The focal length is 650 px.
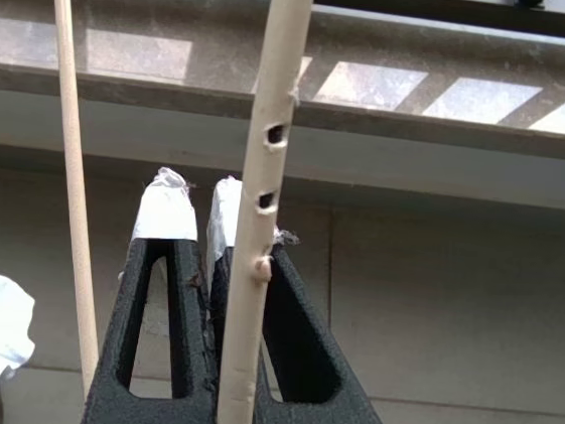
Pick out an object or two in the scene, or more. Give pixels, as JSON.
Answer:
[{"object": "cream wire hanger", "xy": [268, 121]}]

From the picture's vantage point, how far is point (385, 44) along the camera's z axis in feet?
1.973

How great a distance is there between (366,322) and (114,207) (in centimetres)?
32.7

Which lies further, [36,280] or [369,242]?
[369,242]

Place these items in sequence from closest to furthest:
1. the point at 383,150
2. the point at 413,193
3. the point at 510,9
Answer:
the point at 510,9, the point at 383,150, the point at 413,193

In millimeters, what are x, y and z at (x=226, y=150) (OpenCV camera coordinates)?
(-61, -64, 692)

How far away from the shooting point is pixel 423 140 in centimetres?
62.4

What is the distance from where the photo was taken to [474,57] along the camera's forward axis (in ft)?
2.037

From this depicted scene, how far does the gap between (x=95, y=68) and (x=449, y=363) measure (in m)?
0.541

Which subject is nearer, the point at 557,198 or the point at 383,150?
the point at 383,150

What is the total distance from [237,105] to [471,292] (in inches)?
17.05

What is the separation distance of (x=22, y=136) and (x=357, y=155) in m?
0.348

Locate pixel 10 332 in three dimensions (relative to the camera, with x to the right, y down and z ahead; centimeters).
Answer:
(-17.5, 7.8, 40.0)

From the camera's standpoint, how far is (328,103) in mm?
577

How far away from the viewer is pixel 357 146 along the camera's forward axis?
0.679 meters

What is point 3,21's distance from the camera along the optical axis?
0.517 m

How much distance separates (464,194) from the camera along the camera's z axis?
79.0 cm

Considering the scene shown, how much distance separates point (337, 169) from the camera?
28.79 inches
